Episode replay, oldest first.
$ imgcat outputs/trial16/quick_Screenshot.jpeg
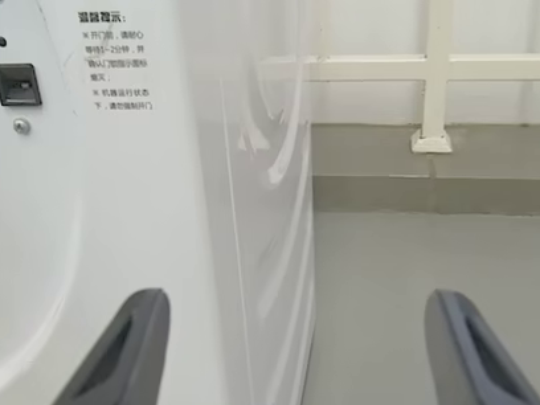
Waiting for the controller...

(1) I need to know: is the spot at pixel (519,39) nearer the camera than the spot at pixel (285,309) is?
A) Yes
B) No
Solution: B
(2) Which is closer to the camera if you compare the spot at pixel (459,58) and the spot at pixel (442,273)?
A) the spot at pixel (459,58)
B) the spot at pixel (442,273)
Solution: B
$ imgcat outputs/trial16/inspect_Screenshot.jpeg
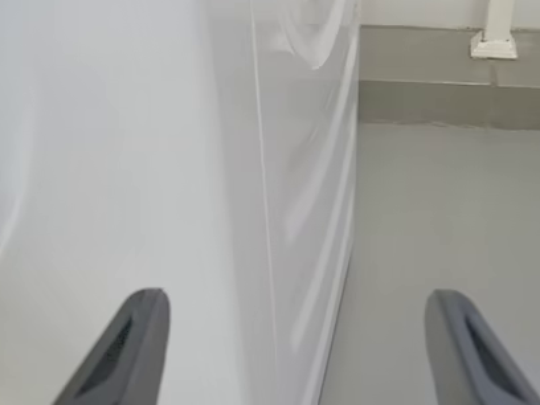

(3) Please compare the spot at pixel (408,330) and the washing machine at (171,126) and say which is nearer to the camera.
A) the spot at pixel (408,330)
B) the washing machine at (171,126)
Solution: B
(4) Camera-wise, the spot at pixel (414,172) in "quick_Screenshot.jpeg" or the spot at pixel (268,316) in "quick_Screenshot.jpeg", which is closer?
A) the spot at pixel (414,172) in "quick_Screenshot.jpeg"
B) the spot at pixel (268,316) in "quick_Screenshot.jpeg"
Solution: B
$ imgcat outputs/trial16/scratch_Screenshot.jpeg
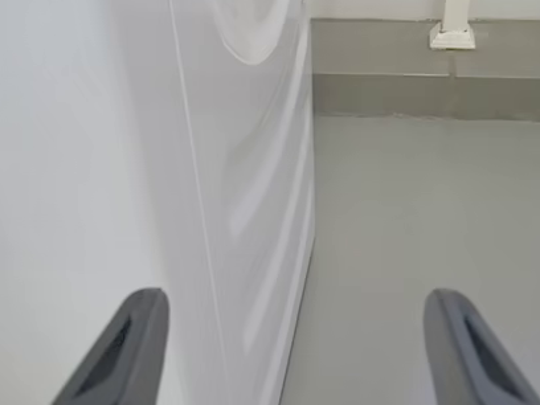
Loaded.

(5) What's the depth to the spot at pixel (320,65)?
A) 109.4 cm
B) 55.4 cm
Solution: A
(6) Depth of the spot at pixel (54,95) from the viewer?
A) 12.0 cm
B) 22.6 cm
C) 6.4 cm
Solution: B
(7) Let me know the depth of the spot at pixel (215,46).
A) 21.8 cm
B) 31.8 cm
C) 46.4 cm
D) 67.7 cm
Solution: B
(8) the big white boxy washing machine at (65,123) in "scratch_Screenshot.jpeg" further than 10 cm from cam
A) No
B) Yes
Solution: B
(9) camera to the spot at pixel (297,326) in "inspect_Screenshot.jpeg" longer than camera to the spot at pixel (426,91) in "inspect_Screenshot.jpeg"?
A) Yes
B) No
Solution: B
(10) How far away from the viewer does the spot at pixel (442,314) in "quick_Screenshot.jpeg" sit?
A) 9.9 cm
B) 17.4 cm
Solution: A
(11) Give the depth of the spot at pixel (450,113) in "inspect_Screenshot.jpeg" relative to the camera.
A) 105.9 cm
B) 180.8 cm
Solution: A
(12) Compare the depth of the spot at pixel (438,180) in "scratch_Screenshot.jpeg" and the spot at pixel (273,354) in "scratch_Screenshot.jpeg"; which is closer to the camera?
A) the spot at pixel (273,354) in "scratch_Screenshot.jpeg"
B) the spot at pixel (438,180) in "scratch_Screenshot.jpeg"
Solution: A
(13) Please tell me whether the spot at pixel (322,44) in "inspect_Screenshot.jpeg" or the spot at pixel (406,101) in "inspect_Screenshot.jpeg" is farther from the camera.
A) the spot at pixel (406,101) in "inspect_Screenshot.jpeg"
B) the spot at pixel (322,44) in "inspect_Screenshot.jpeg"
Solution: A
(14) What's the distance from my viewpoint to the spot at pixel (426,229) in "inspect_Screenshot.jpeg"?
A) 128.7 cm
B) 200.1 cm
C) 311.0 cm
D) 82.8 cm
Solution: D
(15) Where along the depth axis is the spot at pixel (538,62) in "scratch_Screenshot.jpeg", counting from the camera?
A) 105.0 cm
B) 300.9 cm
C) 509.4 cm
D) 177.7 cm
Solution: A
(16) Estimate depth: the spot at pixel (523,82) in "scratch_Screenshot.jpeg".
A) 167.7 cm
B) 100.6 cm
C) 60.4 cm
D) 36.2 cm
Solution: B
